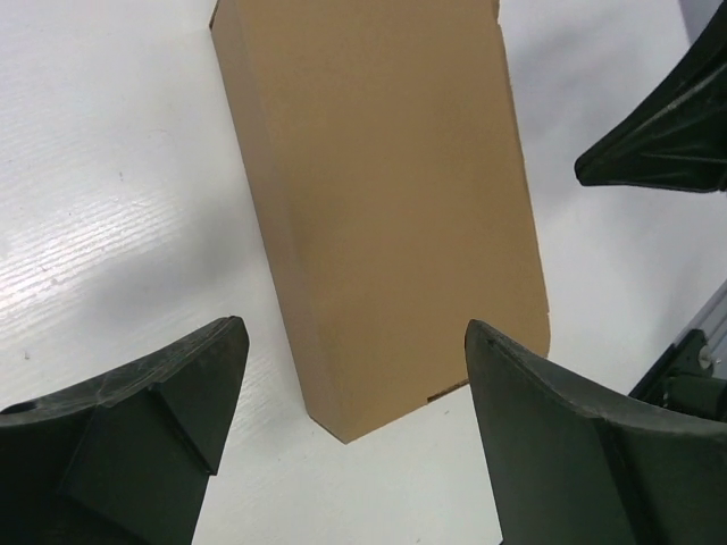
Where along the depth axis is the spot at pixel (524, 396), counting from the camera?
approx. 92 mm

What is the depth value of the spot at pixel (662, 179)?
approx. 271 mm

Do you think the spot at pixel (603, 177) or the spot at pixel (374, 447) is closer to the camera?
the spot at pixel (603, 177)

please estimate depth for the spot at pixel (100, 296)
approx. 247 mm

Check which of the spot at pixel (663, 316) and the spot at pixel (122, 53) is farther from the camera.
the spot at pixel (663, 316)

